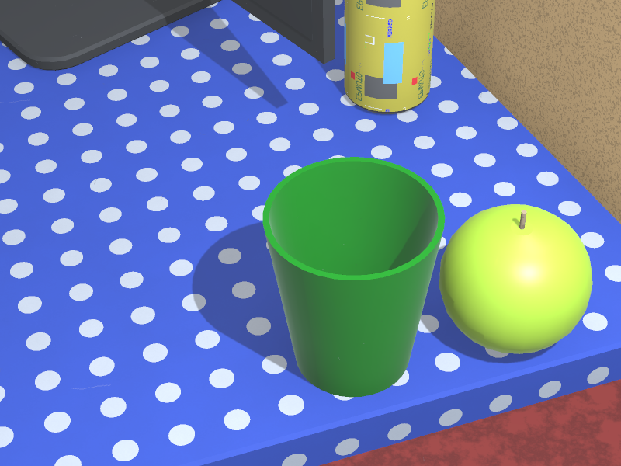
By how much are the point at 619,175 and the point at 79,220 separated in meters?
0.30

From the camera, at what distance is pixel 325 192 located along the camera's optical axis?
0.59m

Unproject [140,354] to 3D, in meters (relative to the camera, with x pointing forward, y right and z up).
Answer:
(0.623, -0.085, -0.061)

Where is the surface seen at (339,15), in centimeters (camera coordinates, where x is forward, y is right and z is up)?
(83.9, 2.0, 14.6)

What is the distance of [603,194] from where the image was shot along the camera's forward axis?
27.25 inches

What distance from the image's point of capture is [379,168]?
1.918ft

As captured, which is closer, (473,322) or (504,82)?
(473,322)

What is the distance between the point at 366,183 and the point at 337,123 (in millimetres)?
168

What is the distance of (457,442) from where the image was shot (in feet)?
5.68

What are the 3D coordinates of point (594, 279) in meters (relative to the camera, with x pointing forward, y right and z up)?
(0.655, 0.149, -0.024)

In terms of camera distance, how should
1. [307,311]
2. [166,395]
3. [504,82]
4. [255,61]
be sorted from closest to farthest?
[307,311]
[166,395]
[504,82]
[255,61]

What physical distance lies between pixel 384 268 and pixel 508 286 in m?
0.07

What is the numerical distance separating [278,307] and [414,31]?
18.7 cm

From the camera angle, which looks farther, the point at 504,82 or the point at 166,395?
the point at 504,82

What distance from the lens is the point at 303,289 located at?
1.789ft

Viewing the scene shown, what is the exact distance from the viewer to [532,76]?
0.72m

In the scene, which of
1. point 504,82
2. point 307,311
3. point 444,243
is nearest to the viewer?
point 307,311

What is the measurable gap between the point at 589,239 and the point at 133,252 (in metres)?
0.25

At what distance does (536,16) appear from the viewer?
69.7 centimetres

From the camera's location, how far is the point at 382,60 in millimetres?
728

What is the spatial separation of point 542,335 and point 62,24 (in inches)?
15.89

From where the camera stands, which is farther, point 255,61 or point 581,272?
point 255,61

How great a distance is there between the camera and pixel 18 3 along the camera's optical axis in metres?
0.84
